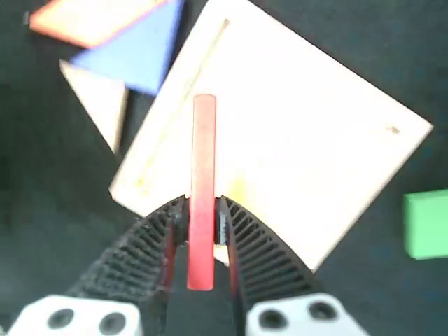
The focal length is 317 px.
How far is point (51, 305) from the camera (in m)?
0.076
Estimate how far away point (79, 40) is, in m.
0.159
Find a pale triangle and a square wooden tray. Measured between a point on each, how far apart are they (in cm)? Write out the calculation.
Pale triangle: pixel (101, 101), depth ≈ 16.5 cm
Square wooden tray: pixel (294, 139), depth ≈ 16.9 cm
Offset in the image plane ≈ 10.3 cm
Depth offset = 16.9 − 16.5 = 0.4 cm
Distance = √(offset in the image plane² + depth offset²) = √(10.3² + 0.4²) = 10.3 cm
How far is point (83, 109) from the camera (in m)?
0.174
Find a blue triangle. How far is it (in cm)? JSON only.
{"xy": [133, 52], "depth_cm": 15.6}
